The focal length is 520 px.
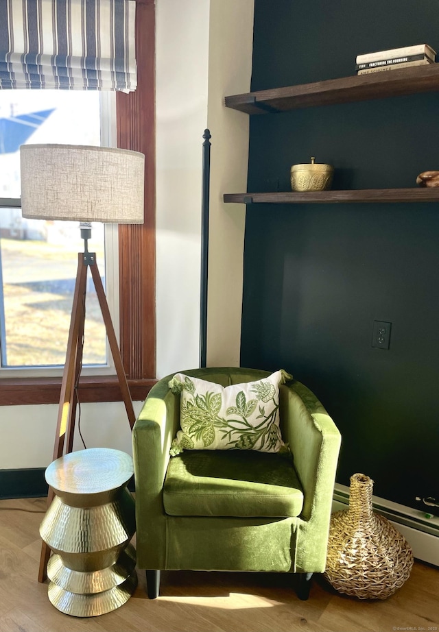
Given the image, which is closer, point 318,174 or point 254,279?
point 318,174

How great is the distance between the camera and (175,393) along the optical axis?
83.8 inches

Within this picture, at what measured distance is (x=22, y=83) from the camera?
2.25m

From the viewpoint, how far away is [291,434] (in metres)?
2.08

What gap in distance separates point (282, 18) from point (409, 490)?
2.13m

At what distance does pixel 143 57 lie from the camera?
236cm

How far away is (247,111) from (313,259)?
2.42 feet

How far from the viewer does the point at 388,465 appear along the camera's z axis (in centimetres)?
225

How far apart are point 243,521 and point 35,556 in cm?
94

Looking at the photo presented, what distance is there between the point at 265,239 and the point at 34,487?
65.0 inches

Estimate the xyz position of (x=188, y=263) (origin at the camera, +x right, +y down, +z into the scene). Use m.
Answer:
(-0.14, -0.24, 2.42)

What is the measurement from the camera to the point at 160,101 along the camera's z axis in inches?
94.3

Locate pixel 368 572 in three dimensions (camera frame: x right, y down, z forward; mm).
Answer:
(536, 920, 1871)

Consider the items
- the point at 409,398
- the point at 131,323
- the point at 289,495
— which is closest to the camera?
the point at 289,495

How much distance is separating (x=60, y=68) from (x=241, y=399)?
162 cm

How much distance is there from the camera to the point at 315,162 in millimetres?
2293

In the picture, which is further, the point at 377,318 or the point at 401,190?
the point at 377,318

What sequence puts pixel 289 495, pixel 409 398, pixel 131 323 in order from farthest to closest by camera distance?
pixel 131 323, pixel 409 398, pixel 289 495

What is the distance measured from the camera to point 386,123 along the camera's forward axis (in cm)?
208

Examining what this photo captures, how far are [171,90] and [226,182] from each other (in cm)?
48

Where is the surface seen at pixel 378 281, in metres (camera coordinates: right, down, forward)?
(0.67, -0.15, 2.19)

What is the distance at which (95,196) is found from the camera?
179 cm
